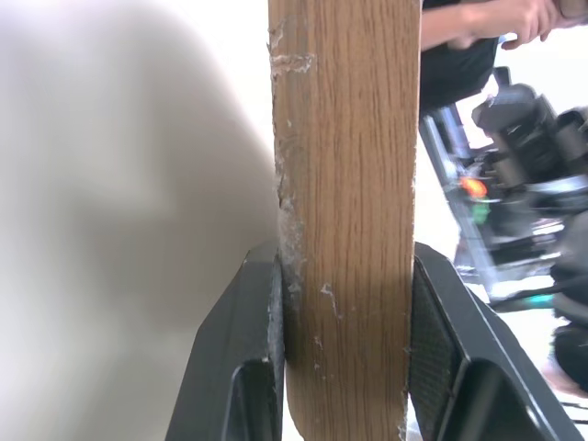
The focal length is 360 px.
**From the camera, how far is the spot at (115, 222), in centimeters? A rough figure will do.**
The camera is 11 cm from the spot at (115, 222).

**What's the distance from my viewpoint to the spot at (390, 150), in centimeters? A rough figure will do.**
7 cm from the camera.

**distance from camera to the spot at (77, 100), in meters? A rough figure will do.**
Around 0.11 m.

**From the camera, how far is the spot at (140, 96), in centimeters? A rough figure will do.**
Estimated at 13 cm.

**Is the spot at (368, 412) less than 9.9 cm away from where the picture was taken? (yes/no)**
yes

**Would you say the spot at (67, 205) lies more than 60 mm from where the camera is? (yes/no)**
yes

